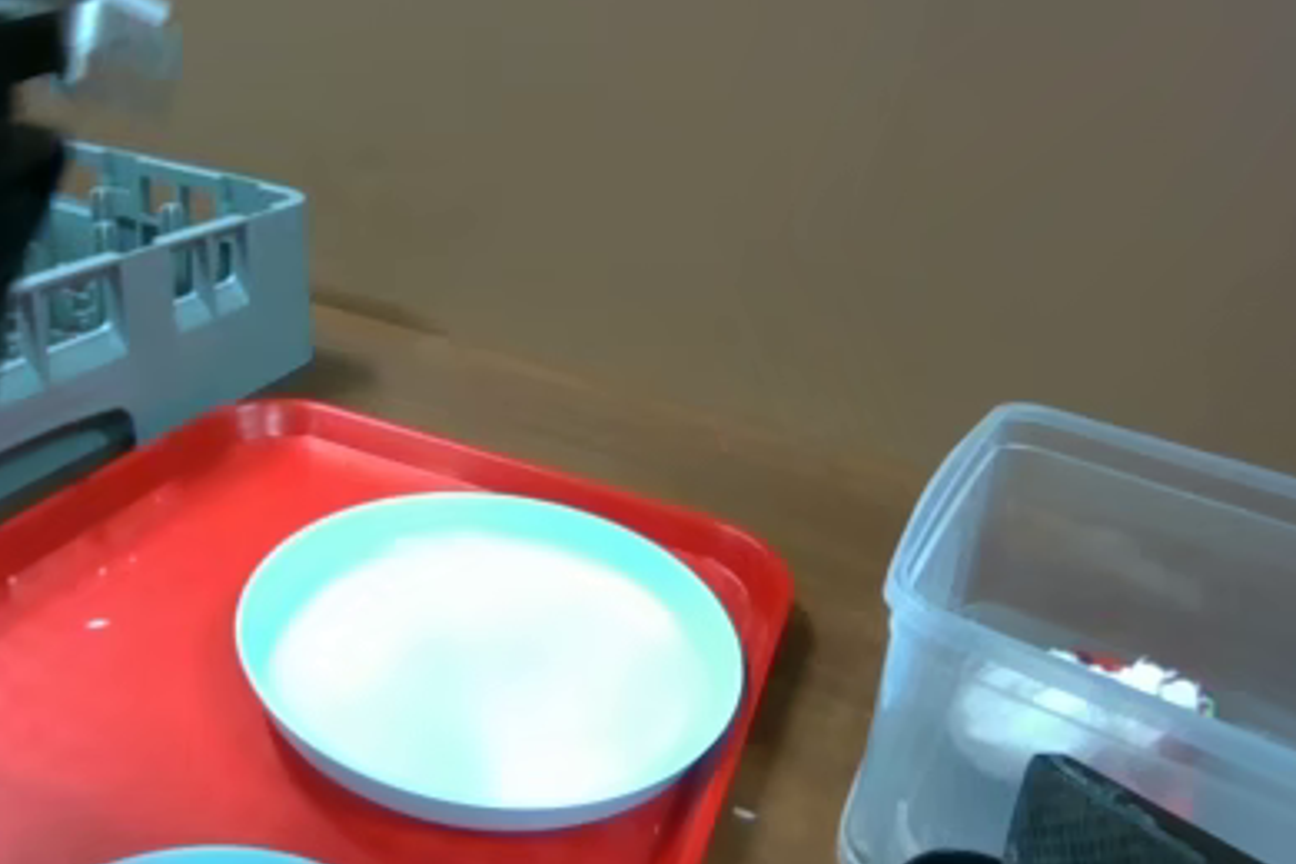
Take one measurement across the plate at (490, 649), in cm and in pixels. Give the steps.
Real span ≈ 17.9 cm
Edges: (244, 662), (742, 662)
Apparent span = 742 − 244 = 498 px
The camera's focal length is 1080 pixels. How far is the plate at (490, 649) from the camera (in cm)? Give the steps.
Depth = focal length × real span / apparent span = 1080 × 17.9 / 498 = 38.8 cm
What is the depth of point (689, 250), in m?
0.620
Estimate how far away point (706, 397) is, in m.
0.647
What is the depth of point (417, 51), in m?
0.657
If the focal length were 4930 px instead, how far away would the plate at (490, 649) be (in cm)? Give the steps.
Depth = focal length × real span / apparent span = 4930 × 17.9 / 498 = 177.2 cm
